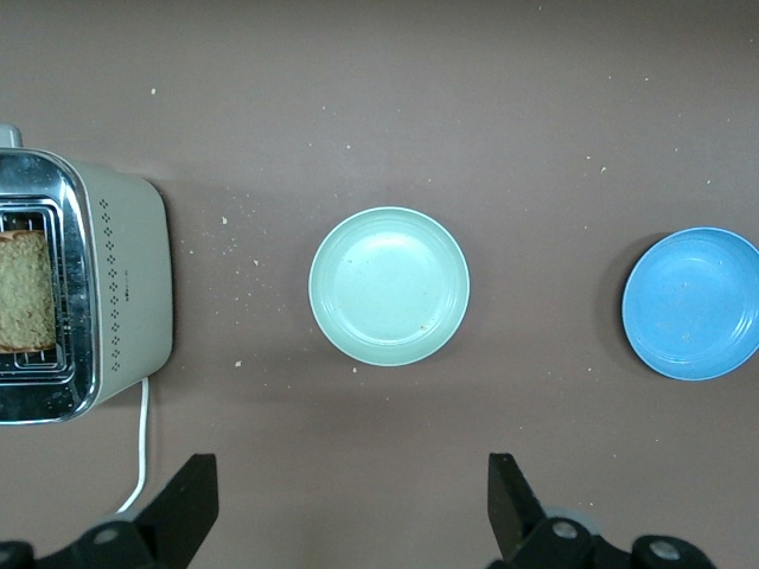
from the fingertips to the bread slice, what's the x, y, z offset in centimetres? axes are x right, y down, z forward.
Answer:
(-30.1, -4.1, 23.3)
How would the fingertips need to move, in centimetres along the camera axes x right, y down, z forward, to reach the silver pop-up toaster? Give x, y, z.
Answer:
(-25.2, -12.8, 25.9)
